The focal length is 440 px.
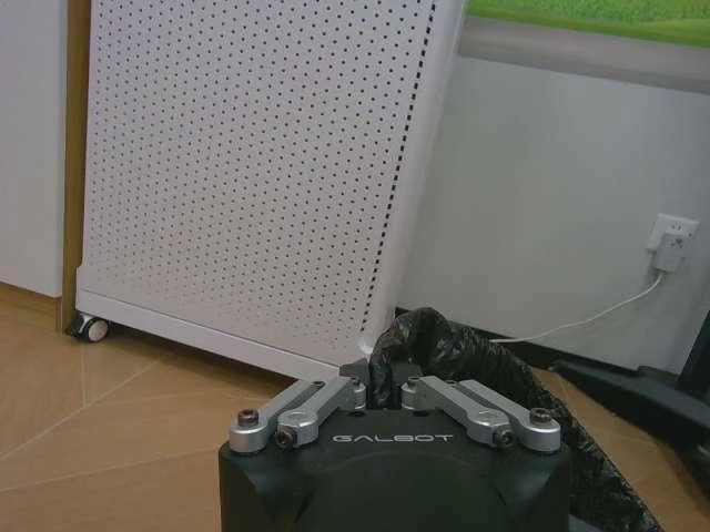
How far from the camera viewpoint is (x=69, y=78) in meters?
0.693

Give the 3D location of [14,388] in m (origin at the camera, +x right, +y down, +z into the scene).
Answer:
(-0.513, 0.174, 0.650)

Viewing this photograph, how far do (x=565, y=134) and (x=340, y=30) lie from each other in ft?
2.076

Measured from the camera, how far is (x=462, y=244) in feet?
3.584

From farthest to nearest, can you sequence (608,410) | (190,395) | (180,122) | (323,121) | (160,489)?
1. (608,410)
2. (190,395)
3. (180,122)
4. (323,121)
5. (160,489)

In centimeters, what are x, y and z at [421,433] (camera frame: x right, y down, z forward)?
(2.1, 5.4, 14.6)

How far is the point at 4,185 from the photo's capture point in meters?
0.756

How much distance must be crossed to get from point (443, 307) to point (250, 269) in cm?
59.3

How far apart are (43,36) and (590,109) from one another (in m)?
1.047

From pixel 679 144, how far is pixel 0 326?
1.417 meters

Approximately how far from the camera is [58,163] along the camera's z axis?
72.6 cm

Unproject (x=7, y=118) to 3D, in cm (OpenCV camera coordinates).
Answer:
(-58.5, -25.9, 72.5)

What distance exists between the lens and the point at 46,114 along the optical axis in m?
0.708

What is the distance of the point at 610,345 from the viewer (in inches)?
41.73

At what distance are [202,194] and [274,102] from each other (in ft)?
0.609

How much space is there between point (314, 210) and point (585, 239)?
0.704m

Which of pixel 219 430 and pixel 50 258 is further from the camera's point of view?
pixel 50 258

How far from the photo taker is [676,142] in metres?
0.938

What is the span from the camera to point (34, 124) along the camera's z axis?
2.352ft

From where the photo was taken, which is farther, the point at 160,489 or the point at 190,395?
the point at 190,395

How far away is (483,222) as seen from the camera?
1068mm

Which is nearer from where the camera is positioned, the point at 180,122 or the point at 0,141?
the point at 180,122

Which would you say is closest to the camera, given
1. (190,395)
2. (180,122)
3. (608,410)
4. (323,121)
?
(323,121)
